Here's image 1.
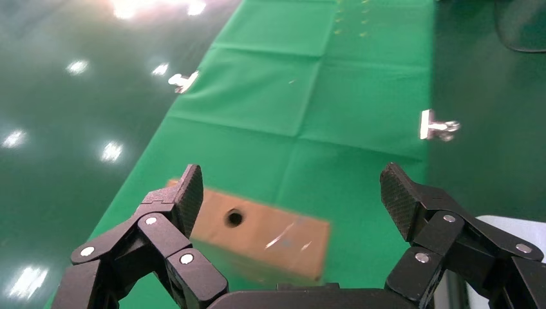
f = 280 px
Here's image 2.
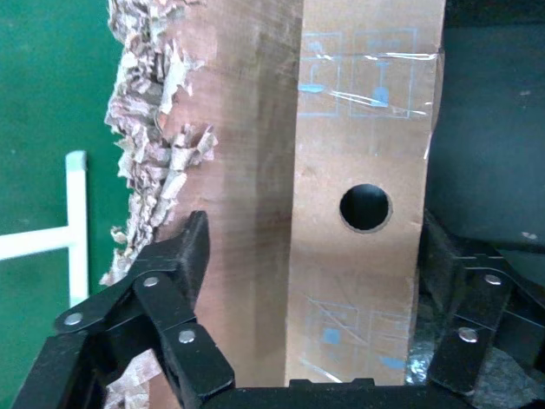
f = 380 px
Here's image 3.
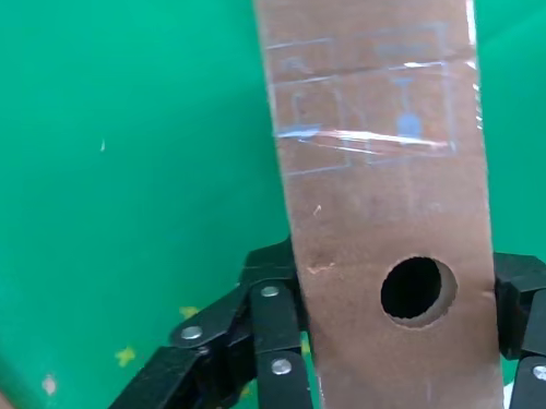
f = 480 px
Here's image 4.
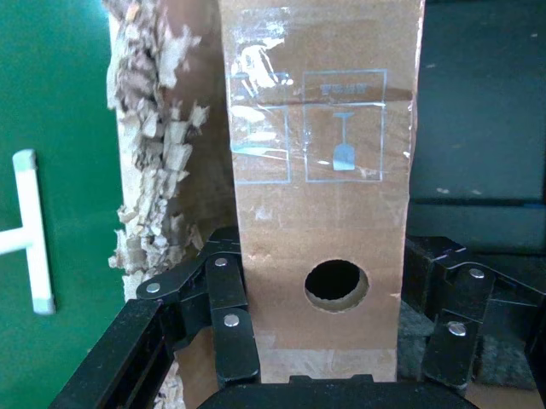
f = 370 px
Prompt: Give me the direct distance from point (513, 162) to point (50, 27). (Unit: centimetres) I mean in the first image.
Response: 131.0 centimeters.

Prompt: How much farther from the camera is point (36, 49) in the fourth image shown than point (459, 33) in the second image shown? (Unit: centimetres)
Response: 10.9 centimeters.

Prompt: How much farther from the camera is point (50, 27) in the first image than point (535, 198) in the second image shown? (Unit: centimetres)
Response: 63.9 centimeters.

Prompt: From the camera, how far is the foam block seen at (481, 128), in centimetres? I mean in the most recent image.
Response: 27.5 centimeters.

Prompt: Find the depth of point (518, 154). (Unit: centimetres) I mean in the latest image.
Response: 27.3 centimeters.

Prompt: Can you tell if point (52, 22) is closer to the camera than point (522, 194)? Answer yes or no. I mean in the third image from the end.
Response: No.

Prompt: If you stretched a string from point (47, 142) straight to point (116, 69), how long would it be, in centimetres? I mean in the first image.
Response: 26.0 centimeters.

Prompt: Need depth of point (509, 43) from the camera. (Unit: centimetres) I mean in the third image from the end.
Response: 23.8 centimeters.

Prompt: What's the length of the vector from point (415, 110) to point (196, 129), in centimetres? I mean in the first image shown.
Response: 50.6 centimeters.

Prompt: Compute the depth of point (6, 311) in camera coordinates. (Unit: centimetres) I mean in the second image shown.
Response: 43.6 centimeters.

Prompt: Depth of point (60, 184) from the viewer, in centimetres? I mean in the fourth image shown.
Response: 38.1 centimeters.

